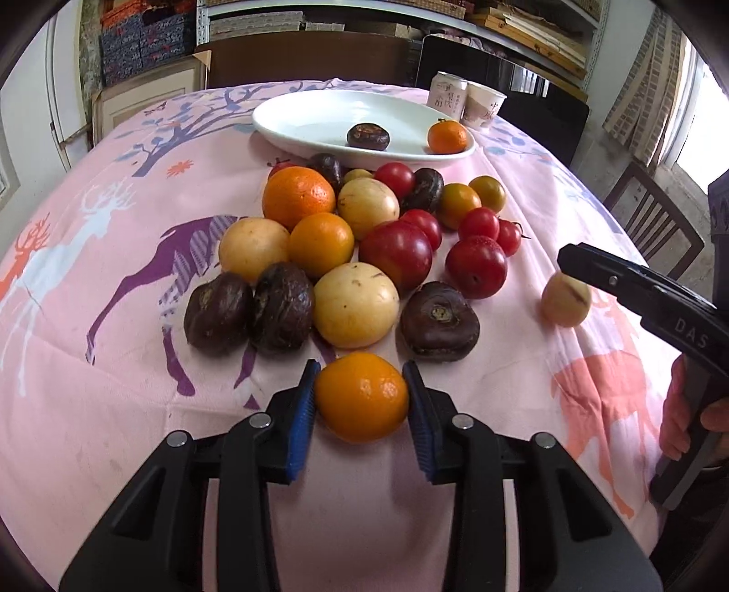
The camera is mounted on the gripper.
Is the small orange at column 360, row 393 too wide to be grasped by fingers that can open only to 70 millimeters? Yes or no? no
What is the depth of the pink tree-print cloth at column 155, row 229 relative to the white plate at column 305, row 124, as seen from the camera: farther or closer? closer
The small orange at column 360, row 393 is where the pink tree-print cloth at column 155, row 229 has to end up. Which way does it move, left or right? right
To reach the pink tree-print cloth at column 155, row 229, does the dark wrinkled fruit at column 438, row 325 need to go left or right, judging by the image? left
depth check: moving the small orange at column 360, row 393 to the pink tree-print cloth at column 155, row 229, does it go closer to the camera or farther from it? farther
